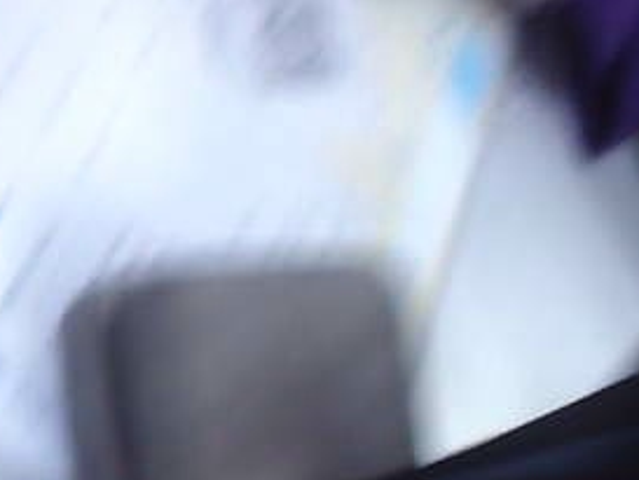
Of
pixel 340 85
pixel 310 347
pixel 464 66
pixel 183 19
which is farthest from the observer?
pixel 464 66

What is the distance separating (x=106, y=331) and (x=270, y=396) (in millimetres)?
32

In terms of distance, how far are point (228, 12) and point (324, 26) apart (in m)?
0.03

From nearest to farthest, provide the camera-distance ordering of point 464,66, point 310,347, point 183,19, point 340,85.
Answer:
point 310,347 < point 183,19 < point 340,85 < point 464,66

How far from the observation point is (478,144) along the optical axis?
32.4 centimetres

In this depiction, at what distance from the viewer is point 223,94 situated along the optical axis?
244 millimetres

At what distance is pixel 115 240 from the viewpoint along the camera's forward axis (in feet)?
0.71

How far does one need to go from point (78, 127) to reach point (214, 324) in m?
0.06

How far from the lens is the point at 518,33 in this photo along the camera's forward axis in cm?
35.2

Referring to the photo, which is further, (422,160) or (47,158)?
(422,160)

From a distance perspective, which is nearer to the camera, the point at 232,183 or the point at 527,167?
the point at 232,183

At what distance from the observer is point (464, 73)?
31.6 centimetres

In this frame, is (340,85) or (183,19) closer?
(183,19)

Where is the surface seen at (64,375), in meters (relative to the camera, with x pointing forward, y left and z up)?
(0.202, 0.049, -0.026)

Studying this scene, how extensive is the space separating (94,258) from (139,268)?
1.0 cm

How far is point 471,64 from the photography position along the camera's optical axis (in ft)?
1.05

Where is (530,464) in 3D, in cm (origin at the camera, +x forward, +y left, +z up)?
(17.3, -3.5, -3.7)

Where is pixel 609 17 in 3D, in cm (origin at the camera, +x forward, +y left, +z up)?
(32.9, -8.8, 6.7)

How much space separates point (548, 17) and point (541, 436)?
0.20 metres

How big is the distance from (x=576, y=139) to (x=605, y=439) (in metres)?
0.21

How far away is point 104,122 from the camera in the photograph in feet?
0.72

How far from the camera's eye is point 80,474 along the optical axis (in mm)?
197

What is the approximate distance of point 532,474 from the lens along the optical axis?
17.0 centimetres
